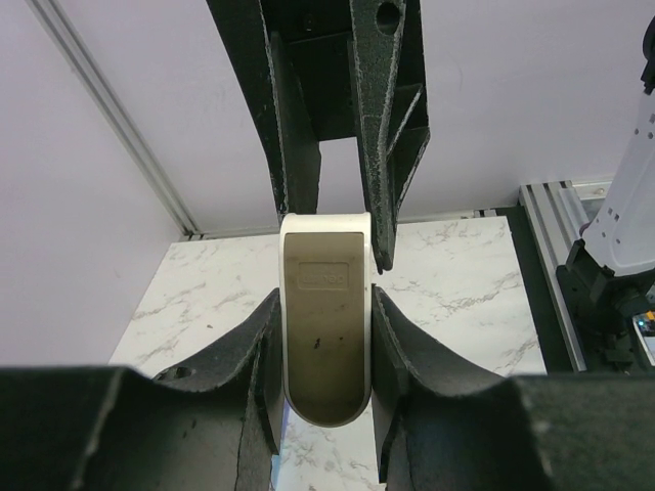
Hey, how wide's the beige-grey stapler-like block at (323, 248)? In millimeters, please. 26
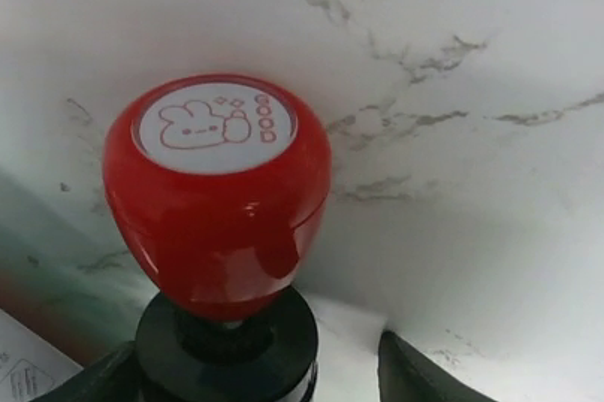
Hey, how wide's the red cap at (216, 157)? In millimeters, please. 37
